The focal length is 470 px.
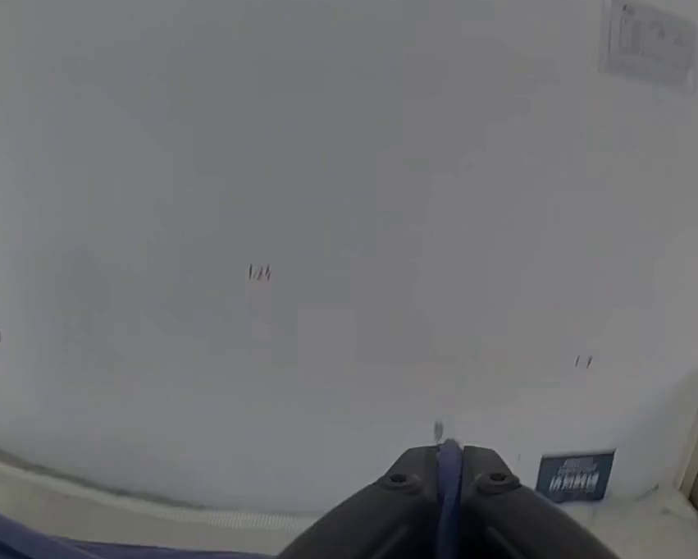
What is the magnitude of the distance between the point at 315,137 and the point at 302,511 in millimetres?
697

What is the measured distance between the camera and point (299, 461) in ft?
2.81

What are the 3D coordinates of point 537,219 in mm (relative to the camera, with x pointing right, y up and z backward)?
(308, 99, -719)

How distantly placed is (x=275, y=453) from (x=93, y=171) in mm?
617

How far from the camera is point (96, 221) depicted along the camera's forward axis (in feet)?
2.63

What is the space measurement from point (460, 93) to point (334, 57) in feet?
0.69

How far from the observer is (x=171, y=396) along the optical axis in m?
0.85

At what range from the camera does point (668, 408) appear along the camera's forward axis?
780 mm

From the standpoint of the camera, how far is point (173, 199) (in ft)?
2.54

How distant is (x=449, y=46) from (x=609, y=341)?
0.60 m

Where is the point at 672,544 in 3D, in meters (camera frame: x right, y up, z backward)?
(0.560, -0.508, -0.624)

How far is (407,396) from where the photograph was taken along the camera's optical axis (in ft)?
2.66

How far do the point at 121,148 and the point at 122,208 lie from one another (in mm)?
105

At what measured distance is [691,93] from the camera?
0.64 metres

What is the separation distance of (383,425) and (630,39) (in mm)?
829

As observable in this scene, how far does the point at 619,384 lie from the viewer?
0.78 meters

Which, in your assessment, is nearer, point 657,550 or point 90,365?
point 657,550

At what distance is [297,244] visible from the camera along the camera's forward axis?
30.15 inches

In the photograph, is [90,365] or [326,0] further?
[90,365]

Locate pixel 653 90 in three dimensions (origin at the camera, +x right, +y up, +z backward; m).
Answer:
(0.522, 0.337, -0.651)

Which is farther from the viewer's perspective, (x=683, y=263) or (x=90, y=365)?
(x=90, y=365)
